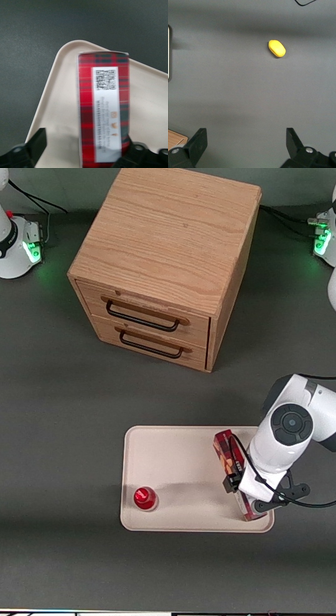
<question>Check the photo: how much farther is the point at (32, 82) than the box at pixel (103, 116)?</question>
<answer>Something like 9.7 cm.</answer>
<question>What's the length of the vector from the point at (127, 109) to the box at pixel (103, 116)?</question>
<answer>Roughly 2.0 cm.</answer>
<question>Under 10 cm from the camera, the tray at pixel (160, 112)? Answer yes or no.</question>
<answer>No</answer>
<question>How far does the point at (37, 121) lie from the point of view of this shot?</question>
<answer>About 19.9 cm from the camera.</answer>
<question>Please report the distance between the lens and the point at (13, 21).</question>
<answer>Maybe 20.0 cm.</answer>
